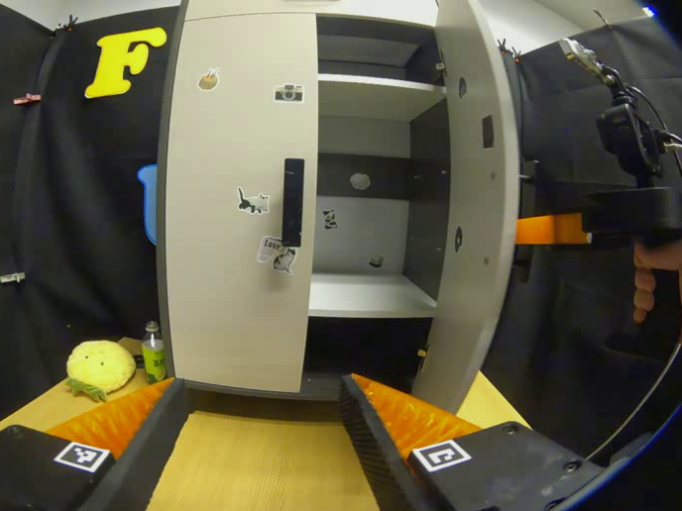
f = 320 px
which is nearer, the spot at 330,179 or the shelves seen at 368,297 The shelves seen at 368,297 is nearer the lens.
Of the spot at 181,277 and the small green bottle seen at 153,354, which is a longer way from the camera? The small green bottle seen at 153,354 sits farther back.
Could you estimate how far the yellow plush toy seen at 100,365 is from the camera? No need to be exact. The yellow plush toy seen at 100,365 sits about 56 centimeters away.
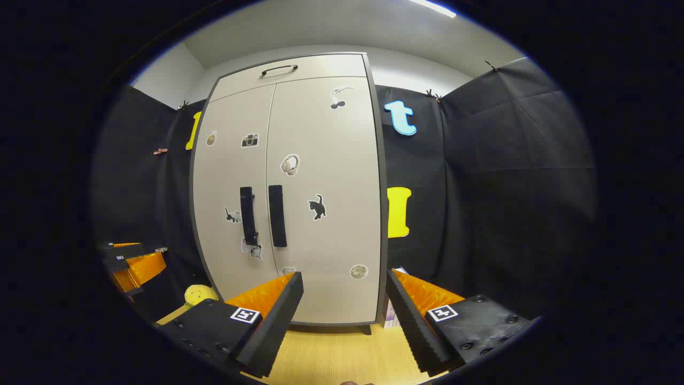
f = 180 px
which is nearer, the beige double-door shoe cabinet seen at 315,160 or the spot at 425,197 The beige double-door shoe cabinet seen at 315,160 is nearer the lens.
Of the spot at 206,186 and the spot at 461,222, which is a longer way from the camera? The spot at 461,222 sits farther back.
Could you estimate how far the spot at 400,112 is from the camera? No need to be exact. The spot at 400,112 sits about 85 centimeters away.
